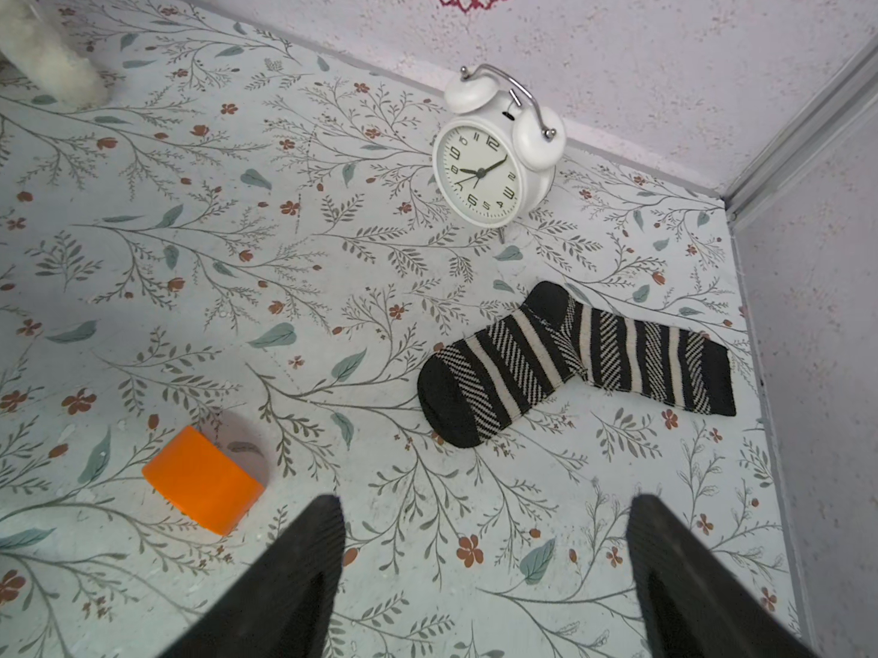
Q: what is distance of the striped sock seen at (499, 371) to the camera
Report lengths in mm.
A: approx. 349 millimetres
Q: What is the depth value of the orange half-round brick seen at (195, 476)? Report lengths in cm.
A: approx. 23.6 centimetres
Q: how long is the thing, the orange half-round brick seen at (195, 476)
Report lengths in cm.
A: approx. 6.1 centimetres
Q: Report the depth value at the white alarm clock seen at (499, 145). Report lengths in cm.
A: approx. 35.3 centimetres
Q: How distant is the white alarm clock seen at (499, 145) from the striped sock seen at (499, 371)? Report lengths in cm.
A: approx. 18.3 centimetres
